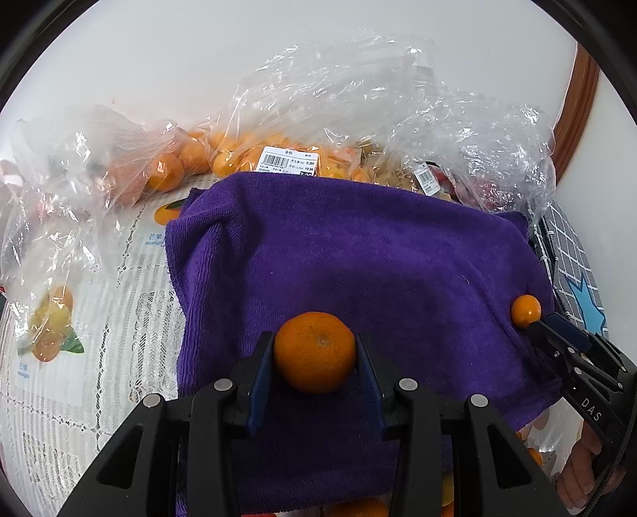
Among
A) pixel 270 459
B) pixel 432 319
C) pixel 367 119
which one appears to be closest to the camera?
pixel 270 459

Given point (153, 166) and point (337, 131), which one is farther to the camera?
point (337, 131)

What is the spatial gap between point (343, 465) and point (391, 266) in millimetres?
147

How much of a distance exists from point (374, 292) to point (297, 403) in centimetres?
9.2

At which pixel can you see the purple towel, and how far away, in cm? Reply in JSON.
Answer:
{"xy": [358, 259], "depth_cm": 18.7}

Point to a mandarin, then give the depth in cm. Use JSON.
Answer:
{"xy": [315, 352], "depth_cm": 10.1}

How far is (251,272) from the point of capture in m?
0.162

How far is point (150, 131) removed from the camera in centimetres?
17.1

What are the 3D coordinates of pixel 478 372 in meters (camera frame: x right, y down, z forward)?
(0.121, 0.072, 0.141)

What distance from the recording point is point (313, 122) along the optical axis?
232mm

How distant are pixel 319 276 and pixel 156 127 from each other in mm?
230

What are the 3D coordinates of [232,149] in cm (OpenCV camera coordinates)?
(-8.3, -12.8, 21.6)

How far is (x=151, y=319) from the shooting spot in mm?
130

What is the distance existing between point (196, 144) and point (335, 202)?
16.8cm

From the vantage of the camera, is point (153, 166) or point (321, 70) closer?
point (153, 166)

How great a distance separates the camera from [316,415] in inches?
4.47

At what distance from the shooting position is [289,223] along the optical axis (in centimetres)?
19.2

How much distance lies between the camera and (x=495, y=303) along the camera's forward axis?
183 mm

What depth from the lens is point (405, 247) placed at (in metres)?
0.208
